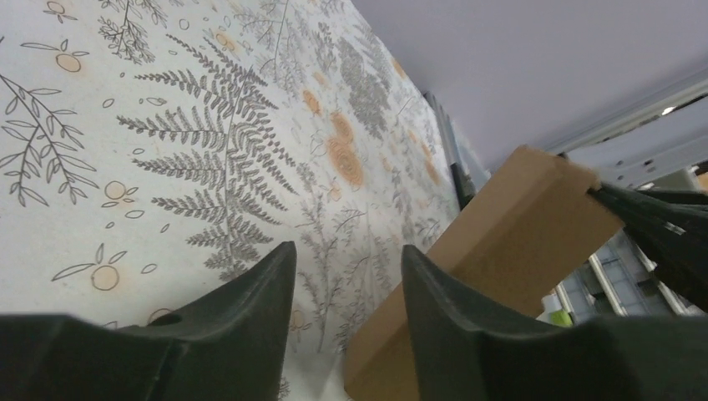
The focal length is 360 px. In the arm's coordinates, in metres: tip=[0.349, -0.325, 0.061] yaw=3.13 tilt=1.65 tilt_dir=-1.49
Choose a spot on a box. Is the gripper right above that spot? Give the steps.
Box: at (532, 225)
Spot straight below the gripper: (273, 292)
Error right in the image ≈ 0.033 m
Error up in the image ≈ -0.002 m
Image right, in the arm's axes = (cos(yaw), sin(yaw)) = (cos(3.13), sin(3.13)) = (-1.000, 0.012)
Image up, in the arm's axes = (-sin(yaw), cos(yaw)) = (-0.012, -1.000)
Move = error right * image right + error up * image up = 0.033 * (-1.000, 0.012) + (-0.002) * (-0.012, -1.000) = (-0.033, 0.002) m
Goal = tip + move = (0.349, -0.325) + (-0.033, 0.002) = (0.316, -0.323) m
Distance to move = sqrt((-0.033)^2 + 0.002^2) = 0.033 m
Lined up (within 0.02 m)? 0.033 >= 0.02, so no
